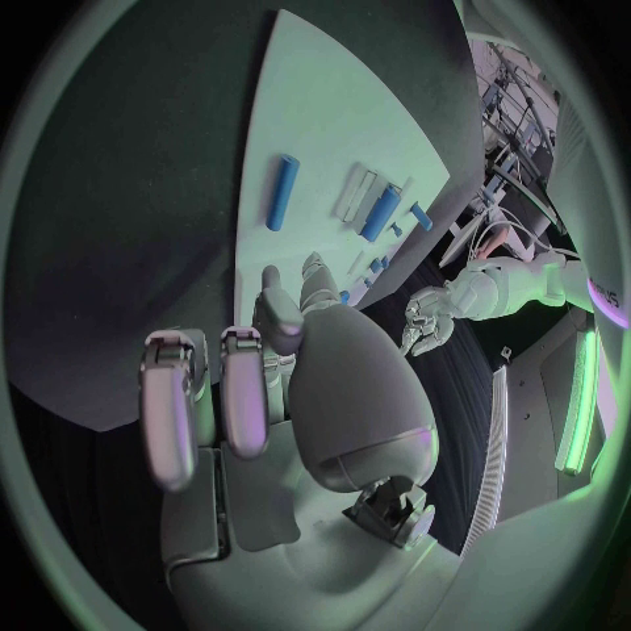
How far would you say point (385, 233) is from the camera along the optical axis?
0.917 ft

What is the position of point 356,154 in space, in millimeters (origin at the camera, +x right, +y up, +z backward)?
(43, 120, -138)

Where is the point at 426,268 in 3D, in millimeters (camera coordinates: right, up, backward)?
(1440, 452, -1904)

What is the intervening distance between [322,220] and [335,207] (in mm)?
19

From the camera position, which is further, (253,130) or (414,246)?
(414,246)

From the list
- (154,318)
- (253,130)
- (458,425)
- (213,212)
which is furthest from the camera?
(458,425)

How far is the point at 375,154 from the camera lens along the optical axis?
0.147 meters

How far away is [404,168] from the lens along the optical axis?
18.3cm

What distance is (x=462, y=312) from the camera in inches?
12.32

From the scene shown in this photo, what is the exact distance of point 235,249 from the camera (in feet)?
0.487

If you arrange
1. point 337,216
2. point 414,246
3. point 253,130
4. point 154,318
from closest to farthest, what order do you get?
point 253,130
point 154,318
point 337,216
point 414,246

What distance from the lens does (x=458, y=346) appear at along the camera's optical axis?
1.547 m

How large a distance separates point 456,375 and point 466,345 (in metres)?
0.575

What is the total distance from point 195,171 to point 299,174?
79mm

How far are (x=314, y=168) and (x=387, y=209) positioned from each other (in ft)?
0.318

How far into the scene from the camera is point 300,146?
0.109 m

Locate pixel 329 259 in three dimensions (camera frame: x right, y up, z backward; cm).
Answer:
(2.7, 6.4, -25.3)

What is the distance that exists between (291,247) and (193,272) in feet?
0.338

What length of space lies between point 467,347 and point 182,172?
256.4 cm

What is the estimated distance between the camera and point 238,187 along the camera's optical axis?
0.112 meters

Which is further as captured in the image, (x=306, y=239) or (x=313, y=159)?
(x=306, y=239)

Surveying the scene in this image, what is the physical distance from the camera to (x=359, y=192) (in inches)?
6.45

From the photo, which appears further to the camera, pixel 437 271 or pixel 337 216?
pixel 437 271
